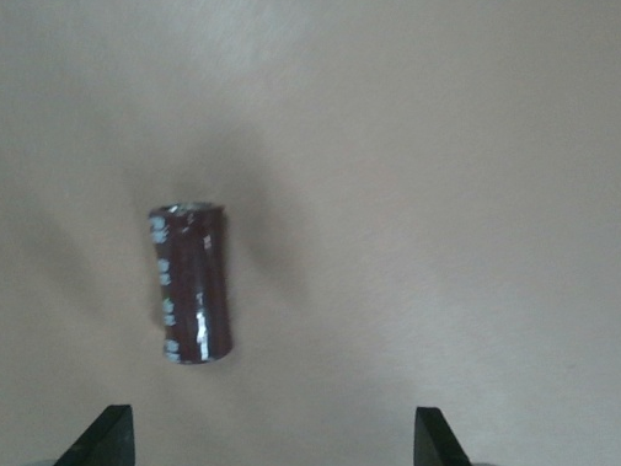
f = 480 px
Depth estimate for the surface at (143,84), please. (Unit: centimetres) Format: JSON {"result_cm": 19.7}
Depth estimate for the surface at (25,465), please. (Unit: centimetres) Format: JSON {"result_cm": 21.2}
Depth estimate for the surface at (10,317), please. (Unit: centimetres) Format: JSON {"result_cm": 20.4}
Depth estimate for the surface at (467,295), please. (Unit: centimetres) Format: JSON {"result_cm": 22.6}
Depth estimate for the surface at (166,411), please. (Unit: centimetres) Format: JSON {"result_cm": 21.8}
